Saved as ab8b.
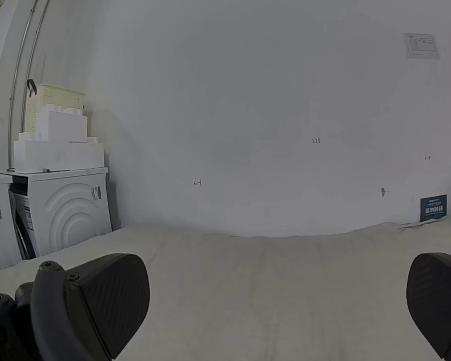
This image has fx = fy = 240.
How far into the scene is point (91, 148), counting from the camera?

approx. 131.1cm

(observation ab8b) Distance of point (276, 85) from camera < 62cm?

no

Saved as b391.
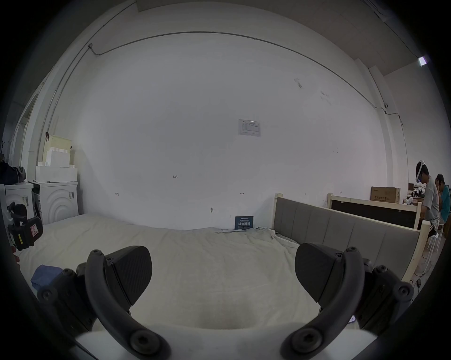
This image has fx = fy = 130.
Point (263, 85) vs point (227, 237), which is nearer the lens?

point (227, 237)

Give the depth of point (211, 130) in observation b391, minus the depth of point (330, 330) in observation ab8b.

74.2cm

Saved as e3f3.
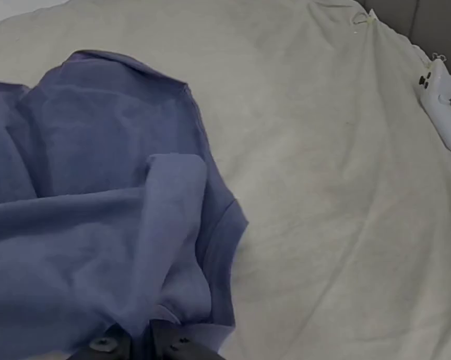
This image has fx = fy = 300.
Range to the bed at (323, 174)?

approx. 24.8cm

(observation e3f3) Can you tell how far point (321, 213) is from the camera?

approx. 22.2cm

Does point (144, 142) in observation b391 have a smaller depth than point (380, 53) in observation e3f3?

no

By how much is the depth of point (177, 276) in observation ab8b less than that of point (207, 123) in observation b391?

39.7cm

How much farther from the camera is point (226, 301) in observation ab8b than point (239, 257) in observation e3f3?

41.2cm

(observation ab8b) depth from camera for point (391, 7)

approx. 81.1cm

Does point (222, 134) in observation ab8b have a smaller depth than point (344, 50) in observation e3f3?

no

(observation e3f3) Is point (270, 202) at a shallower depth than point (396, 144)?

yes

